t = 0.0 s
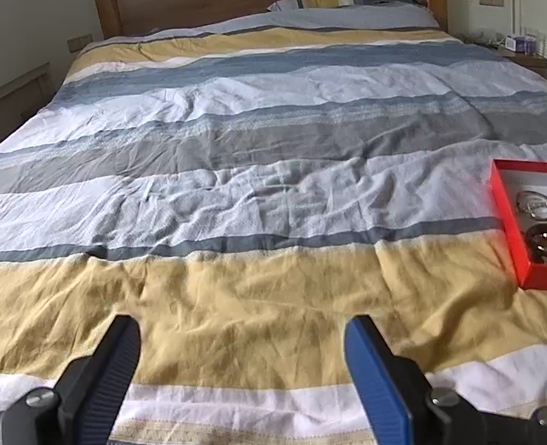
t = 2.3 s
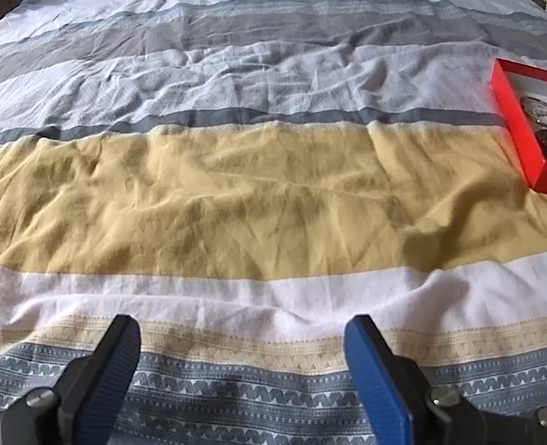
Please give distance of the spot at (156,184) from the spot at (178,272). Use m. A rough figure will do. 0.1
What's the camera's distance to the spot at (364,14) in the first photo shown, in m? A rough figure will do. 1.5
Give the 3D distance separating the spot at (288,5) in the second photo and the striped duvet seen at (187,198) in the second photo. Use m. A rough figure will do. 0.5
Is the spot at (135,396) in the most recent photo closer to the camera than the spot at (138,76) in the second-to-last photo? yes
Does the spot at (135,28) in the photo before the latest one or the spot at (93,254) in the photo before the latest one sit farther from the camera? spot at (135,28) in the photo before the latest one
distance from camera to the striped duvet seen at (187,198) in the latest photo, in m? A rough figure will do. 0.3
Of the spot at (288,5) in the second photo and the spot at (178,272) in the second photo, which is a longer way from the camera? spot at (288,5) in the second photo
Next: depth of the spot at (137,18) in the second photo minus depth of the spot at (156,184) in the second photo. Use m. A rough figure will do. 0.3
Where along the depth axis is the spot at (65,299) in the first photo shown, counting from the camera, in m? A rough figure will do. 0.4
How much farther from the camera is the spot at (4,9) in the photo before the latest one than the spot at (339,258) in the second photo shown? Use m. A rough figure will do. 1.2
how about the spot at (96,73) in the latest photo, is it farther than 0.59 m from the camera no
